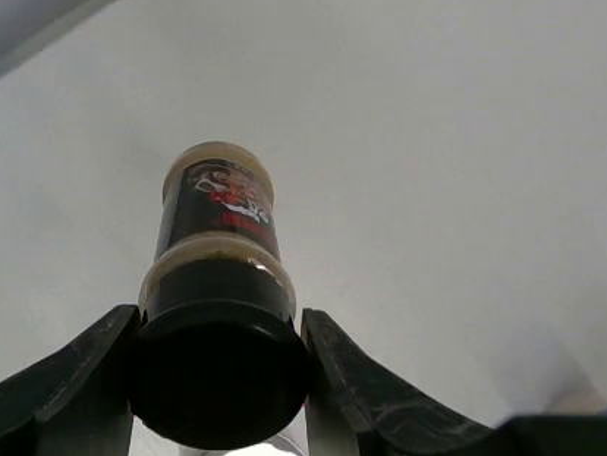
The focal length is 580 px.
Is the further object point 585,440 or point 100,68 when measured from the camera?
point 100,68

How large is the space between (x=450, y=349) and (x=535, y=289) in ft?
0.251

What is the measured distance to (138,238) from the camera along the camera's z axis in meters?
0.361

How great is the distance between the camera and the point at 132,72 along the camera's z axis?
1.172ft

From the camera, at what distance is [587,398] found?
1.455 feet

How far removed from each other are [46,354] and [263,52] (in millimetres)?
239

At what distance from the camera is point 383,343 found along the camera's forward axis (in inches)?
15.87

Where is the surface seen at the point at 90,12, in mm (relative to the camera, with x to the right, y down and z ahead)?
(-133, -134, 352)

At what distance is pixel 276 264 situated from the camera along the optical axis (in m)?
0.143

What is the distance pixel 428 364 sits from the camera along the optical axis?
1.351ft

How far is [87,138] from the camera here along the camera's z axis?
0.352 m

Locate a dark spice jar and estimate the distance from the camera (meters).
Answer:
[217,213], 0.152 meters

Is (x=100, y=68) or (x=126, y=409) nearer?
(x=126, y=409)

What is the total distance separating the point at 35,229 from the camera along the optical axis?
34.5cm

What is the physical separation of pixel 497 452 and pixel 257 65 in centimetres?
36.1

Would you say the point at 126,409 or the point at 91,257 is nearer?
the point at 126,409

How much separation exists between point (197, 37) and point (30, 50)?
10.4cm

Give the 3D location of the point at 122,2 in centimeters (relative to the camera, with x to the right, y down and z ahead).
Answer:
(-11.3, -14.1, 35.4)
